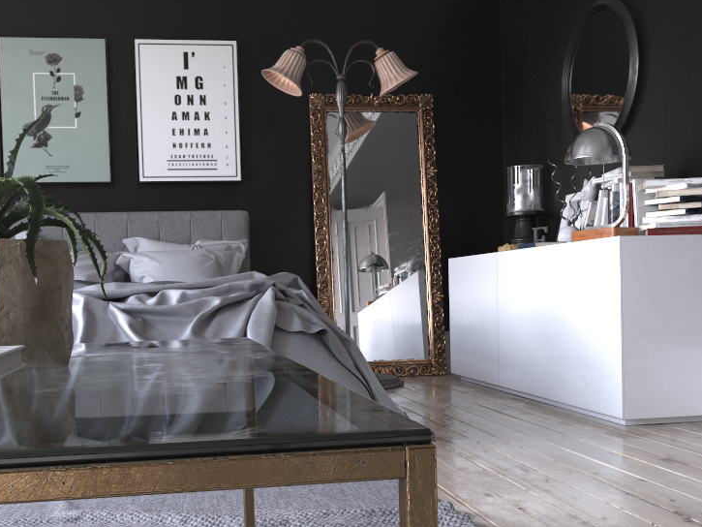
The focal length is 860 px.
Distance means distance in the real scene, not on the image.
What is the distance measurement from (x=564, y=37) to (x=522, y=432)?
313 cm

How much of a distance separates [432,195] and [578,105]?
4.73 feet

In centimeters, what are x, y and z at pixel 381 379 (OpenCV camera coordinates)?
(20, 79, 584)

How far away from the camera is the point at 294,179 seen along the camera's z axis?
667 cm

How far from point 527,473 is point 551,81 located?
3.79 m

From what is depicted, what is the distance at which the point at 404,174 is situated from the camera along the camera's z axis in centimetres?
678

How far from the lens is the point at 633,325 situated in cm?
402

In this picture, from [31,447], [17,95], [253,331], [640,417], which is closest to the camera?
[31,447]

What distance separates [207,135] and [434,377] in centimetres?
250

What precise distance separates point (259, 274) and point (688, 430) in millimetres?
2123

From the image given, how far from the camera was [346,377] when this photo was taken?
3792 millimetres

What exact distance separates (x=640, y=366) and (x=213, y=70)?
3.95 meters

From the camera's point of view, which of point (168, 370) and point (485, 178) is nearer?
point (168, 370)

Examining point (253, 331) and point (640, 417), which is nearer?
point (253, 331)

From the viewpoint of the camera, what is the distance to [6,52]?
244 inches

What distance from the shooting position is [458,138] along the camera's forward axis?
22.9 feet

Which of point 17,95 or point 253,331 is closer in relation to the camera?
point 253,331

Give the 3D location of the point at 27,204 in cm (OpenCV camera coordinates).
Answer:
(-52, -9, 136)

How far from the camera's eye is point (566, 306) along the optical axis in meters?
4.52

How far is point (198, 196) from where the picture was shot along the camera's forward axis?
6510mm

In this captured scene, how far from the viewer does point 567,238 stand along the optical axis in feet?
17.0

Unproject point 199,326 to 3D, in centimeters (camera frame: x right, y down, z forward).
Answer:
(-67, 28, 377)

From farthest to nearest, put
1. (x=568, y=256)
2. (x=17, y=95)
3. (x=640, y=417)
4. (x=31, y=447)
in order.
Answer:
(x=17, y=95), (x=568, y=256), (x=640, y=417), (x=31, y=447)
